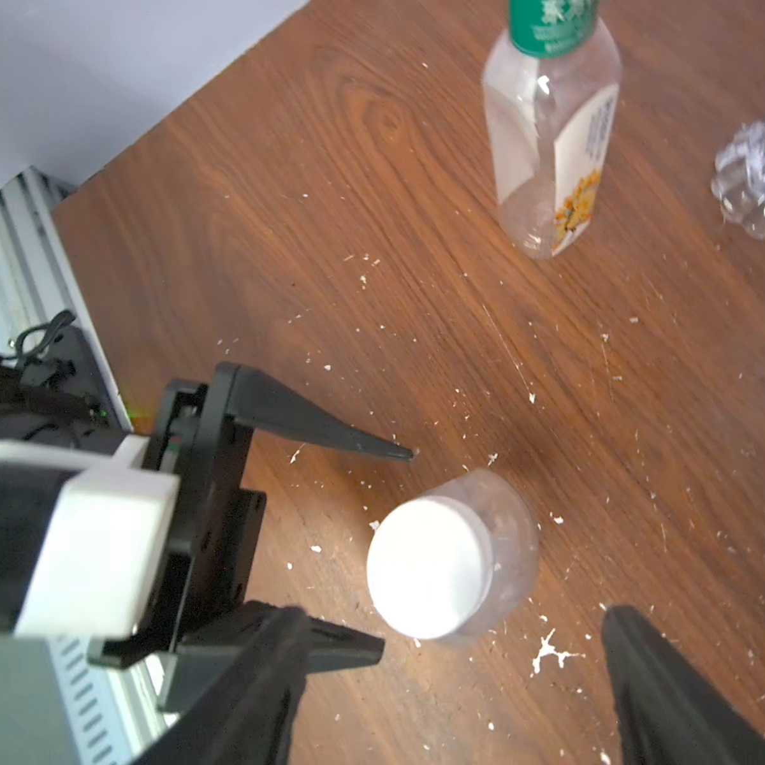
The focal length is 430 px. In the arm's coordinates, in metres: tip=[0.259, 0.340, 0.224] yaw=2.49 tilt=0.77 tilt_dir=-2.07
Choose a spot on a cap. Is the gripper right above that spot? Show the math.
Cap: pixel (430, 565)
Going straight down, the gripper lands at: (459, 598)
Gap right in the picture ≈ -0.009 m
Gap up in the picture ≈ 0.009 m
Picture right, in the arm's axes = (cos(yaw), sin(yaw)) = (cos(2.49), sin(2.49)) = (-0.795, 0.606)
Picture up, in the arm's axes = (-sin(yaw), cos(yaw)) = (-0.606, -0.795)
Move = gap right * picture right + gap up * picture up = -0.009 * (-0.795, 0.606) + 0.009 * (-0.606, -0.795) = (0.002, -0.013) m
Target = tip + move = (0.259, 0.340) + (0.002, -0.013) = (0.261, 0.327) m
Length of the move = sqrt(0.002^2 + (-0.013)^2) = 0.013 m
Lined up (within 0.02 m)? 0.013 < 0.02, so yes
